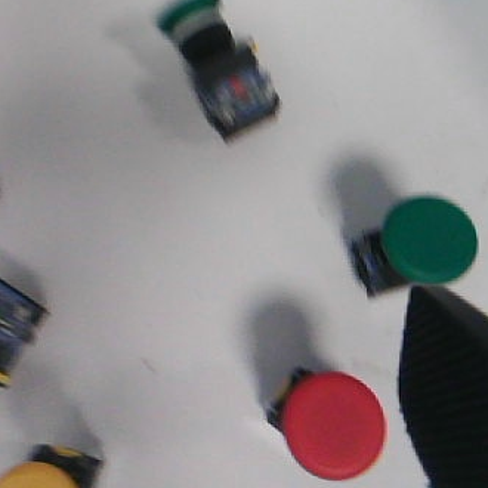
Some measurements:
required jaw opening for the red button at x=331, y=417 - 4.0 cm
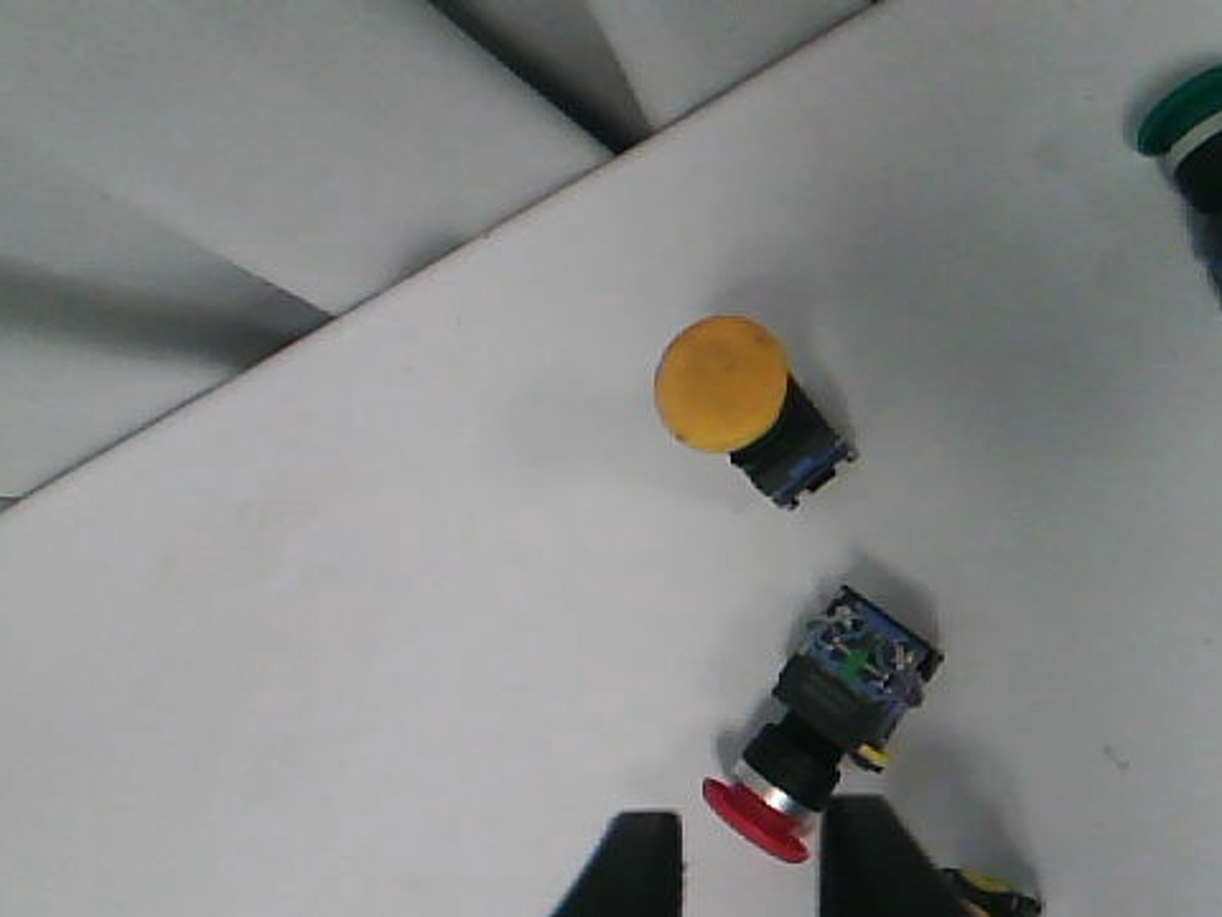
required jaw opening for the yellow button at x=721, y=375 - 3.8 cm
